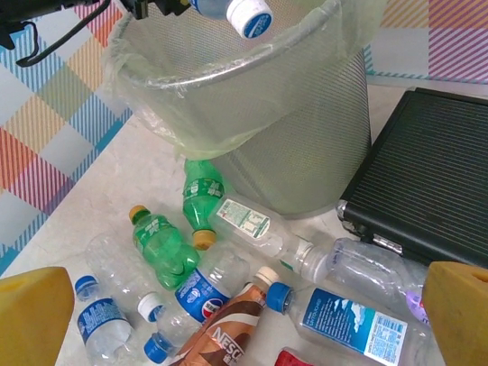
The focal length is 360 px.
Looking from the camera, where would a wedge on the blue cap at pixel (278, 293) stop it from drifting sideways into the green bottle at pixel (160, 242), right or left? Left.
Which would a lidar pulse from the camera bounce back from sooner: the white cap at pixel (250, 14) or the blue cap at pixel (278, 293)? The white cap.
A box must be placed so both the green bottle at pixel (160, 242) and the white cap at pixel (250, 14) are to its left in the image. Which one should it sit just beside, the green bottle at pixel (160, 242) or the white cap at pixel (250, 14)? The white cap.
